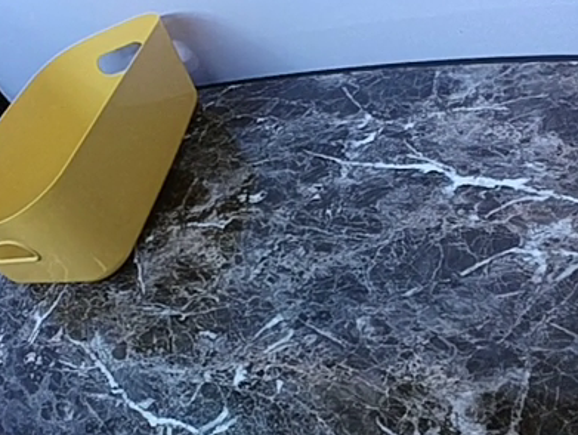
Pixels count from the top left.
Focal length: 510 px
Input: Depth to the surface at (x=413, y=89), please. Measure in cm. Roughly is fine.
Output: 45 centimetres
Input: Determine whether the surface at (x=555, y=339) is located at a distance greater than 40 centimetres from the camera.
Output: no
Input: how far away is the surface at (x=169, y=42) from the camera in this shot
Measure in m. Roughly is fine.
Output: 0.51 metres
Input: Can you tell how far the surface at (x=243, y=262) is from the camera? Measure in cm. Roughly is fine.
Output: 39 centimetres
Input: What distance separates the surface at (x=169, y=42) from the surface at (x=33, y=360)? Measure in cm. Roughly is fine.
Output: 35 centimetres
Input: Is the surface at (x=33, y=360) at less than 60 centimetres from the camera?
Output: yes
